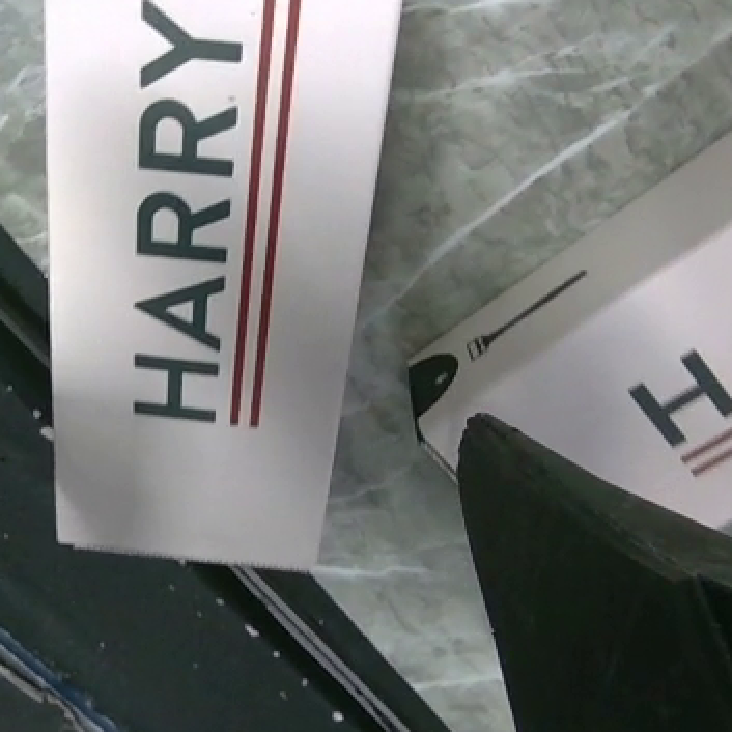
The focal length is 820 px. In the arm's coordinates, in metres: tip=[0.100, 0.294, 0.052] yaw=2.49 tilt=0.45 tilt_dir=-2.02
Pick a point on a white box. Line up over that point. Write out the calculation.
White box: at (699, 355)
Spot straight below the gripper: (225, 407)
Offset right in the image ≈ 0.086 m
Offset up in the image ≈ 0.014 m
Image right, in the arm's axes = (cos(yaw), sin(yaw)) = (cos(2.49), sin(2.49)) = (-0.795, 0.606)
Image up, in the arm's axes = (-sin(yaw), cos(yaw)) = (-0.606, -0.795)
Move = offset right · image right + offset up · image up = 0.086 · (-0.795, 0.606) + 0.014 · (-0.606, -0.795) = (-0.077, 0.041) m
Goal = tip + move = (0.100, 0.294) + (-0.077, 0.041) = (0.023, 0.335) m
Length of the move = √((-0.077)² + 0.041²) = 0.087 m
Lined up before moving (within 0.02 m)? 0.087 ≥ 0.02, so no
